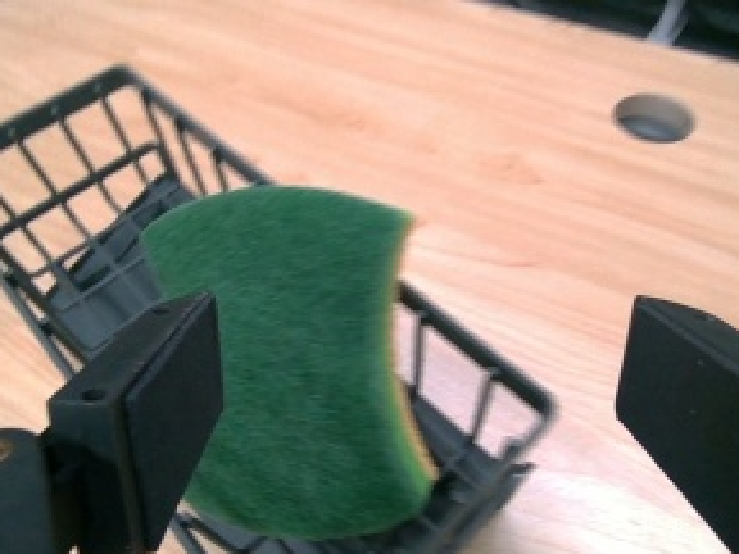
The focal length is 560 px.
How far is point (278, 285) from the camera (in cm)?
15.0
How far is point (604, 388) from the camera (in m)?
0.26
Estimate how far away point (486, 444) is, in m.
0.24
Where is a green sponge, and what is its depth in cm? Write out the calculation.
Location: (316, 470)
Endpoints: (272, 188), (304, 536)
Apparent span = sqrt((304 - 272)**2 + (536 - 188)**2) = 349 px
Physical span ~ 9.7 cm
Depth = focal length * physical span / apparent span = 560 * 9.7 / 349 = 15.6 cm
